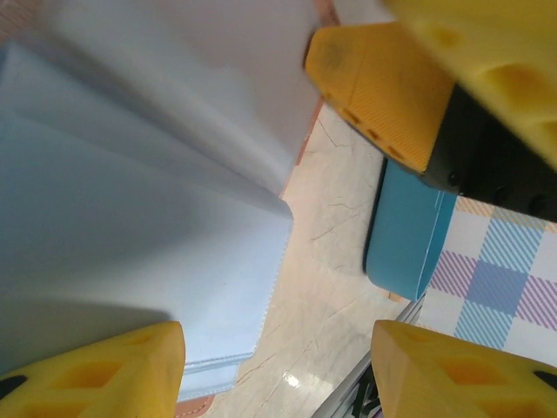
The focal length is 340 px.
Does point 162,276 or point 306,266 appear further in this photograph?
point 306,266

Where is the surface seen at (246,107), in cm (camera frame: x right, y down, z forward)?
(-0.9, -3.3, 11.0)

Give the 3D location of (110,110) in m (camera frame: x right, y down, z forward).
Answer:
(-0.034, -0.021, 0.070)

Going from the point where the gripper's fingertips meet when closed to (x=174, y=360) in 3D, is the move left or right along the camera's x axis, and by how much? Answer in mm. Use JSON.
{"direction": "left", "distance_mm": 25}

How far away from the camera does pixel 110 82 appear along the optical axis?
0.239 ft

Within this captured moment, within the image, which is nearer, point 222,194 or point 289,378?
point 222,194

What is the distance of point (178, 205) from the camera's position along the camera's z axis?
0.277ft

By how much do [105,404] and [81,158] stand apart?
44 mm

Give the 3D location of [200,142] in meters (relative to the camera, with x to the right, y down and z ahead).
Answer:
(-0.021, -0.019, 0.098)

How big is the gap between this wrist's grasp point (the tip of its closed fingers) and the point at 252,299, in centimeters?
2.6

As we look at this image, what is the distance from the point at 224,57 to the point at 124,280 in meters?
0.066

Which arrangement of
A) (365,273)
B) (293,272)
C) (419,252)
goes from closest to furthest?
(293,272) < (419,252) < (365,273)

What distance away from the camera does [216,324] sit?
4.16 inches

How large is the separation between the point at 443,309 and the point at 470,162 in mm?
699

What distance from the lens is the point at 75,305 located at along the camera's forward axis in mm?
72

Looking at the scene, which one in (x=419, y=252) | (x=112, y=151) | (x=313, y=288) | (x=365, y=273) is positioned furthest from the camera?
(x=365, y=273)

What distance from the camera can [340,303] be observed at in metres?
0.251

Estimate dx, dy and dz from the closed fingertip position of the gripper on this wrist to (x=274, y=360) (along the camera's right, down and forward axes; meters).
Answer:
(0.000, 0.046, 0.090)

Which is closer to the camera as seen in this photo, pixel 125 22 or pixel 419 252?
pixel 125 22

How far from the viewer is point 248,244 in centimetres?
10.9

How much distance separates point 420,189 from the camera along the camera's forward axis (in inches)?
9.00

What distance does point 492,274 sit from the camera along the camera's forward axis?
0.679 m

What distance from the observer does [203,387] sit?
0.360 feet

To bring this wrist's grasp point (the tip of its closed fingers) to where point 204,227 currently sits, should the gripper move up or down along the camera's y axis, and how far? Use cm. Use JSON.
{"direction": "up", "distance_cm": 3.0}

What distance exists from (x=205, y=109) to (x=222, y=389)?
94 mm

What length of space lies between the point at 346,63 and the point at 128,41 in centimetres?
7.5

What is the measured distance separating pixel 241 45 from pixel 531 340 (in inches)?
31.54
